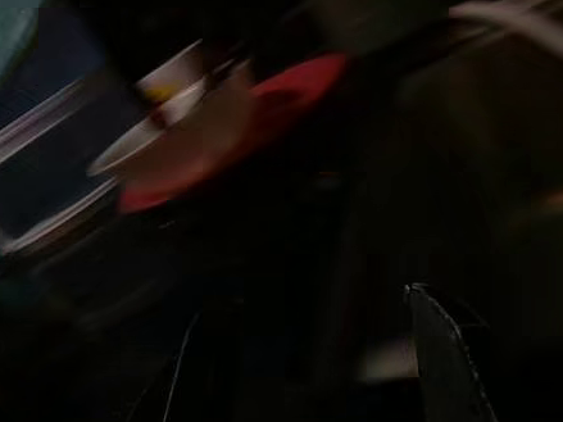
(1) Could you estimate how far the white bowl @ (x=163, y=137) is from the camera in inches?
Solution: It's 14.6 in away.
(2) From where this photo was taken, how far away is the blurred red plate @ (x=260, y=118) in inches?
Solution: I'd say 16.0 in.
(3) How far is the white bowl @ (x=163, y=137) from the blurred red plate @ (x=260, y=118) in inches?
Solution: 3.1 in or so.
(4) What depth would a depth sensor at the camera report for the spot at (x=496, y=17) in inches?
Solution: Its depth is about 16.5 in.
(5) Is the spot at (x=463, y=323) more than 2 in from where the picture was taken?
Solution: yep
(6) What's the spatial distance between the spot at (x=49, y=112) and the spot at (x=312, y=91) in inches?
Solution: It's about 13.4 in.
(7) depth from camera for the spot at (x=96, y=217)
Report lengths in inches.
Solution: It's 22.6 in away.
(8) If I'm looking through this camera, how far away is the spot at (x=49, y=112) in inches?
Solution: It's 23.9 in away.
